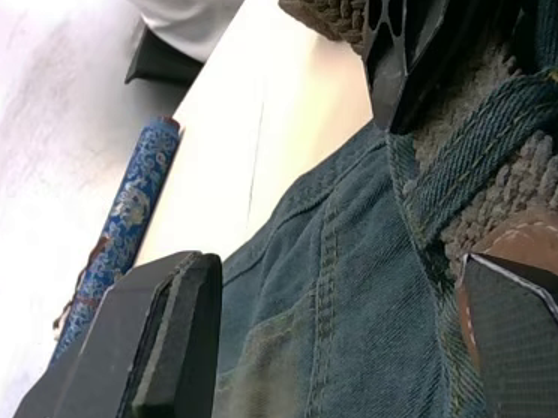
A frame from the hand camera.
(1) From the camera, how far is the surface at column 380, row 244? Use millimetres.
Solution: 221 mm
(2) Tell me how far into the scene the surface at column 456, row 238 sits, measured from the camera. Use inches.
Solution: 5.0 in
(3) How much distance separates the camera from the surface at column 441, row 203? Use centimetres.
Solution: 13.2 cm
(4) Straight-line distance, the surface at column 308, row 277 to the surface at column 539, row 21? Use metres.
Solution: 0.158 m
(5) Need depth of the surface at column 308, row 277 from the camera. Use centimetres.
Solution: 26.1 cm
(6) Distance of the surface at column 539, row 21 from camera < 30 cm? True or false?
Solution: true
